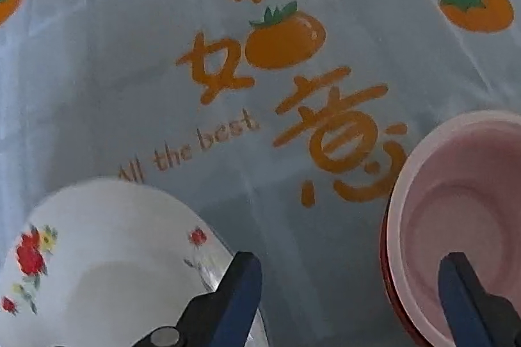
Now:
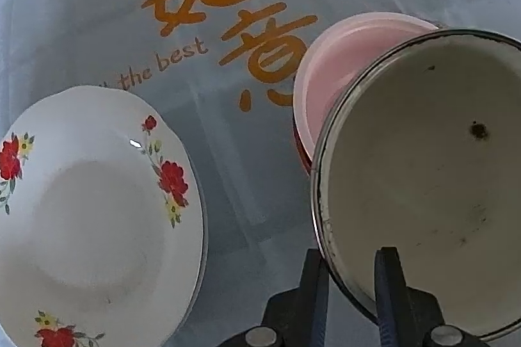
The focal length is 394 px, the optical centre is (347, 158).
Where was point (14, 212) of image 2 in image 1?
[41, 311]
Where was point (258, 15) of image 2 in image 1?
[317, 82]
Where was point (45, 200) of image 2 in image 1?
[75, 299]
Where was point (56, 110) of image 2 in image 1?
[80, 204]
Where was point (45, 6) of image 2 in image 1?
[63, 54]
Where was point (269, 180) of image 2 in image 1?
[338, 291]
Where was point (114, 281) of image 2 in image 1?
out of view
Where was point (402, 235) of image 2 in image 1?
out of view
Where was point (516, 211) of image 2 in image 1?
out of view
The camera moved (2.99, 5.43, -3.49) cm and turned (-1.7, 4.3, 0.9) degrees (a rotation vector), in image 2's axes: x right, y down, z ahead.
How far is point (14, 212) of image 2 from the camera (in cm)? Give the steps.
Match in image 1: (41, 311)
Lens distortion: too large to triangulate
Depth by eye ≈ 19.4 cm
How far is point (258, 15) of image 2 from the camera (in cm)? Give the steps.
Match in image 1: (317, 82)
Lens distortion: too large to triangulate
Depth by eye ≈ 28.2 cm
